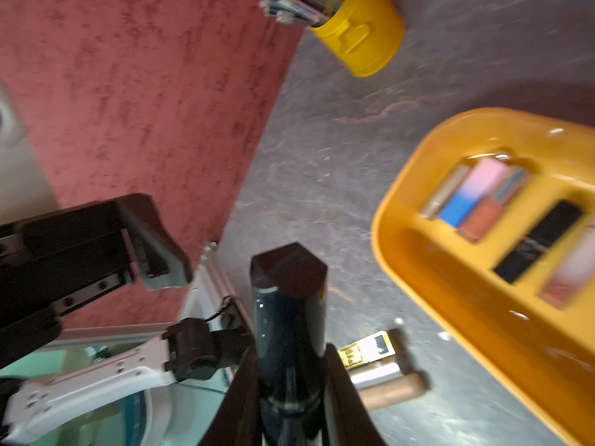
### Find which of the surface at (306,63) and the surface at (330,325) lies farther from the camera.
I'd go with the surface at (306,63).

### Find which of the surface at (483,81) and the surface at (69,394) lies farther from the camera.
I'd go with the surface at (69,394).

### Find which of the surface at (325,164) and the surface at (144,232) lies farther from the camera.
I'd go with the surface at (325,164).

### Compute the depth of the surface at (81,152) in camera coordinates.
About 18.8 inches from the camera.

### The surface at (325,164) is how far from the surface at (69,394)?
That's roughly 19.4 inches.

